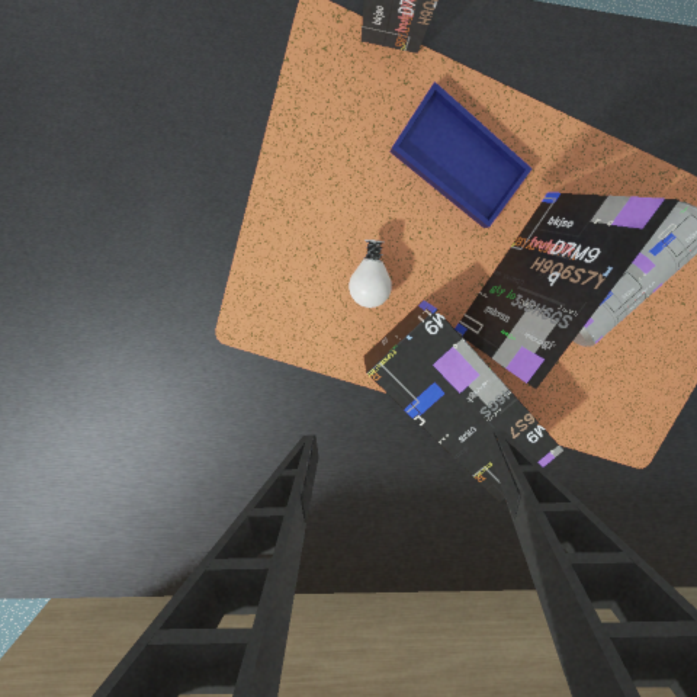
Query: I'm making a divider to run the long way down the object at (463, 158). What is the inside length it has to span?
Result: 9.7 cm
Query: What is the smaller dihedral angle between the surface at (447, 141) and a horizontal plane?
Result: 0 degrees
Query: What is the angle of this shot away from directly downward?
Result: 15 degrees
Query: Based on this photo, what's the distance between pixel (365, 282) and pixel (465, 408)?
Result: 13.9 cm
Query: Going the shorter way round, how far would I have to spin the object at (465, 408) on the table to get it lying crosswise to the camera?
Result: 46 degrees
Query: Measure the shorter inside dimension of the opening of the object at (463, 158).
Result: 5.0 cm
